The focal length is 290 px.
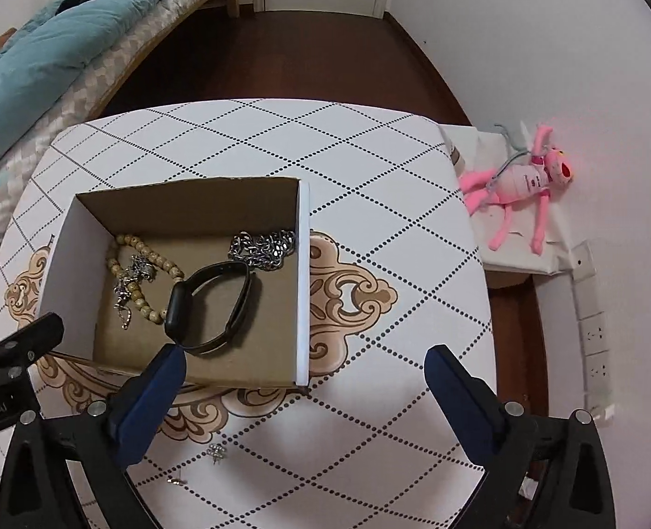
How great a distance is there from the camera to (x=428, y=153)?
293 millimetres

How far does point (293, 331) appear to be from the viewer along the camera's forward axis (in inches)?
7.95

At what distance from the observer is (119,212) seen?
17.7 cm

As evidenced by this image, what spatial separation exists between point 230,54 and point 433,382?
157.3 centimetres

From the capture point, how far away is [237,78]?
3.320 ft

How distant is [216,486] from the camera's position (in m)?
0.150

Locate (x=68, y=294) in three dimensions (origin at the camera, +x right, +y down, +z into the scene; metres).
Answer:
(-0.186, 0.022, 0.146)

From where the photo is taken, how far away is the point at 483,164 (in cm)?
65.4

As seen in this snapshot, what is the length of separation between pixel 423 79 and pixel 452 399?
5.048 feet

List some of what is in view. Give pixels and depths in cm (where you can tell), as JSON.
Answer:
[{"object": "chunky silver link chain", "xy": [264, 245]}, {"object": "open white cardboard box", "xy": [244, 363], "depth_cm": 18.9}, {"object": "black smart-band watch", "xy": [206, 309]}, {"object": "worktop", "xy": [354, 171], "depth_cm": 26.8}, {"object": "small silver stud", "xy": [216, 452], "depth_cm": 16.0}]

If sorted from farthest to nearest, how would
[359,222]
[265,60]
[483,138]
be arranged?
[265,60]
[483,138]
[359,222]

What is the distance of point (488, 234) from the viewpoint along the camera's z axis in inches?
22.43

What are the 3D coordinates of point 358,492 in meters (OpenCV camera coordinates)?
(0.028, 0.166, 0.160)

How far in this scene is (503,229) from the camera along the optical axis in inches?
22.86

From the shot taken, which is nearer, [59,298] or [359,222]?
[59,298]

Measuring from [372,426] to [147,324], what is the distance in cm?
18.6

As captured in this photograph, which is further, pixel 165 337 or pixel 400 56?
pixel 400 56

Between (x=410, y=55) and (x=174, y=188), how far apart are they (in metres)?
1.713
